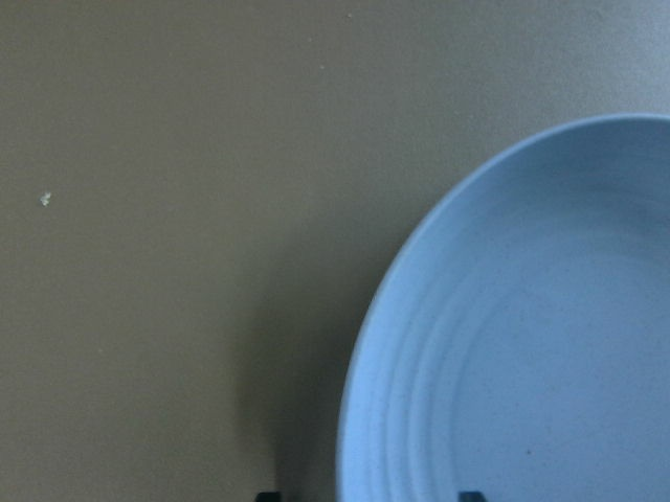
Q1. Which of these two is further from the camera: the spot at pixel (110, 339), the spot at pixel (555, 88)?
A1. That's the spot at pixel (555, 88).

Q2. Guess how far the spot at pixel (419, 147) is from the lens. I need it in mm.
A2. 183 mm.

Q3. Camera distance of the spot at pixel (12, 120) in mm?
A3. Depth: 158 mm.

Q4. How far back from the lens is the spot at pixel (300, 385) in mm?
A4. Its depth is about 166 mm.

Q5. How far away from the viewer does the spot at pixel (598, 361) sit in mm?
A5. 184 mm, roughly.

